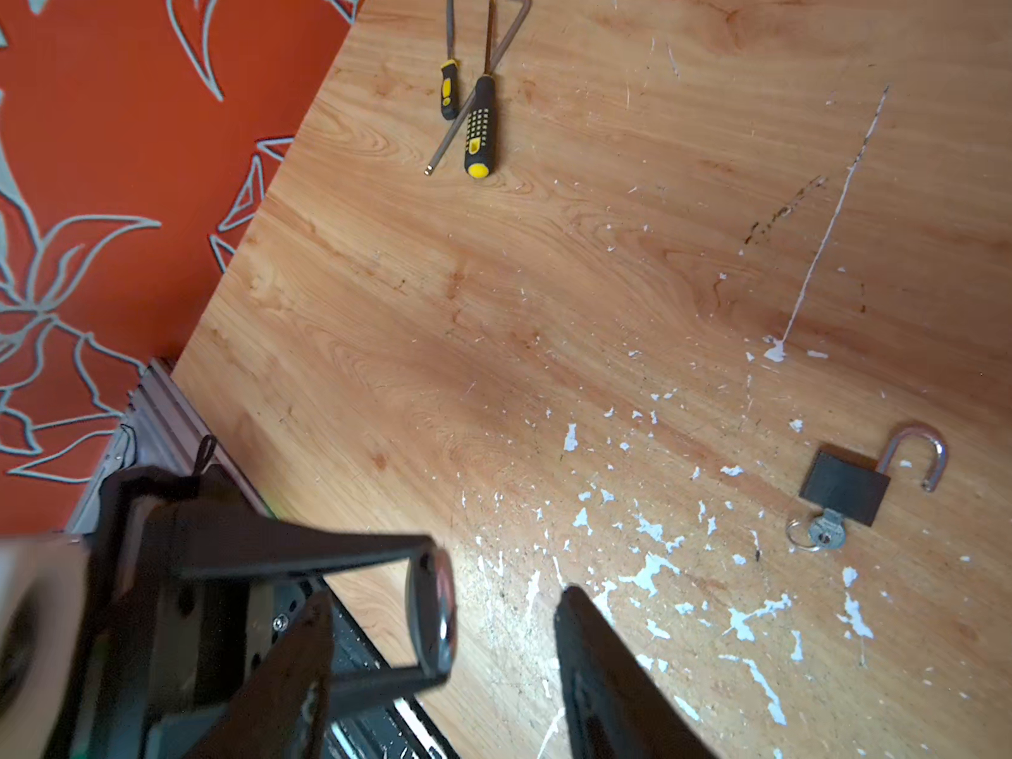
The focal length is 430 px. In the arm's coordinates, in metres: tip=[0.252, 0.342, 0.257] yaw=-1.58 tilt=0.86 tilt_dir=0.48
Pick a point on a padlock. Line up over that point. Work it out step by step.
Padlock: at (847, 488)
Going straight down, the gripper lands at: (608, 525)
Offset right in the picture ≈ 0.131 m
Offset up in the picture ≈ 0.022 m
Picture right, in the arm's axes = (cos(yaw), sin(yaw)) = (cos(-1.58), sin(-1.58)) = (-0.009, -1.000)
Picture up, in the arm's axes = (-sin(yaw), cos(yaw)) = (1.000, -0.009)
Move = offset right × picture right + offset up × picture up = 0.131 × (-0.009, -1.000) + 0.022 × (1.000, -0.009) = (0.021, -0.131) m
Goal = tip + move = (0.252, 0.342) + (0.021, -0.131) = (0.273, 0.211) m
Length of the move = √(0.021² + (-0.131)²) = 0.133 m
Lined up to begin with (within 0.02 m)? 0.133 ≥ 0.02, so no
